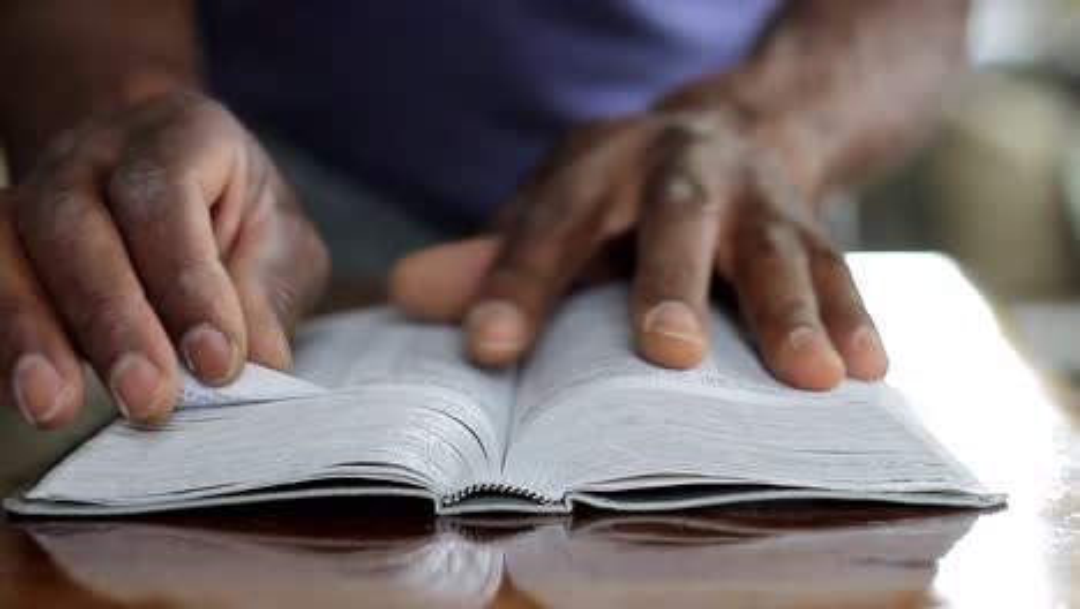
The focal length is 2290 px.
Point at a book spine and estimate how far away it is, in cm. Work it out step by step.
Position in the image: (497, 490)
Opposite edges: (444, 497), (557, 499)
Apparent size = √((557 - 444)² + (499 - 497)²) = 113 px
True size ≈ 3.2 cm
Depth = focal length × true size / apparent size = 2290 × 3.2 / 113 = 64.8 cm
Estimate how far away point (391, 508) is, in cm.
65.6
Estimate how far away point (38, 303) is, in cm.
70.6
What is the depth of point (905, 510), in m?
0.642
